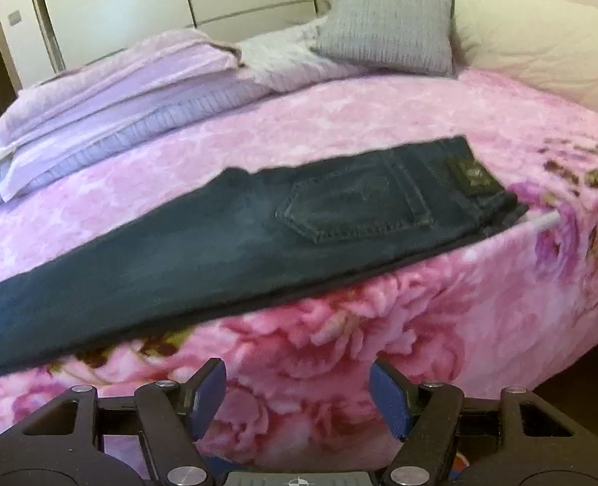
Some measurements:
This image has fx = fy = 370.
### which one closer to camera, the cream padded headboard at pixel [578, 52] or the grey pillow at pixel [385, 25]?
the cream padded headboard

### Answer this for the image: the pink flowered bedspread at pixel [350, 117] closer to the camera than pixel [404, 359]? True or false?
false

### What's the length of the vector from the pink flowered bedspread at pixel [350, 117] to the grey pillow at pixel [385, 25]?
approx. 430 millimetres

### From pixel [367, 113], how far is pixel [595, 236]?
approx. 526 millimetres

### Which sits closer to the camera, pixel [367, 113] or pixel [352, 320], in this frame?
pixel [352, 320]

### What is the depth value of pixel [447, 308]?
approx. 378 millimetres

